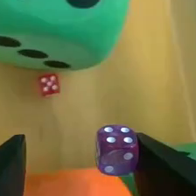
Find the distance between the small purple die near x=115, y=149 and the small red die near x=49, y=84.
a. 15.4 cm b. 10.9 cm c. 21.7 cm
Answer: b
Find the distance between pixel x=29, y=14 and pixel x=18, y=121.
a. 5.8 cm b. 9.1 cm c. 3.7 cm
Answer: b
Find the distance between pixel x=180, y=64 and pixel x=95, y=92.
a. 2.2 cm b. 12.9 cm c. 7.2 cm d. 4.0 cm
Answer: c
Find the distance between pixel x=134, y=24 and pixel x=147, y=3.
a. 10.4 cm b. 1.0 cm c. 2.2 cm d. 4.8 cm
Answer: c
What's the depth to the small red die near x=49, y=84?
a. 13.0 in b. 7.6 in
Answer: b
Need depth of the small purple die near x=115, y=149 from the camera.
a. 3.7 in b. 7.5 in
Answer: a
